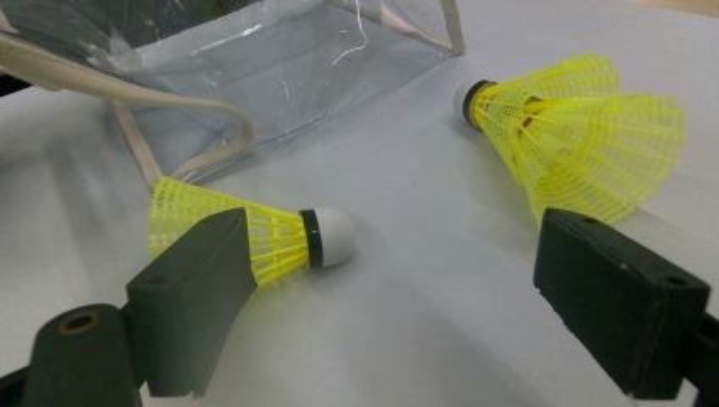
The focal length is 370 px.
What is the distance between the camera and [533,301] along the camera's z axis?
0.15 m

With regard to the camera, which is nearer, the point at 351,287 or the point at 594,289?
the point at 594,289

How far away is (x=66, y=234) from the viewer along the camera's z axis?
0.21 metres

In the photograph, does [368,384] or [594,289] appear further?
[368,384]

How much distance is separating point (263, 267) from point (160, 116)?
0.655 ft

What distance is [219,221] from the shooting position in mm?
92

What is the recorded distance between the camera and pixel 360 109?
0.26 metres

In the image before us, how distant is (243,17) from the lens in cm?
41.7

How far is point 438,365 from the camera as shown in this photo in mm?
136

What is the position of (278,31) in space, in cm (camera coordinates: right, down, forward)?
(-8.1, -17.4, 37.3)

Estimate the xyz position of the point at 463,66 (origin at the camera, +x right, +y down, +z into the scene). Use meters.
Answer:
(0.079, -0.102, 0.275)

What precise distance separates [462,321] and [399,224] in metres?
0.06

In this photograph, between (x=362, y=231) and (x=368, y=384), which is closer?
(x=368, y=384)

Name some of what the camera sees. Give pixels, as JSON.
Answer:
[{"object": "clear bag", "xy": [280, 68]}]

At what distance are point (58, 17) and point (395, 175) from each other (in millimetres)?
214

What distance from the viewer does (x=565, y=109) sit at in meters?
0.15

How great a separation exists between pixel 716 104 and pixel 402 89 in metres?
0.18

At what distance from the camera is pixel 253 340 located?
0.504ft
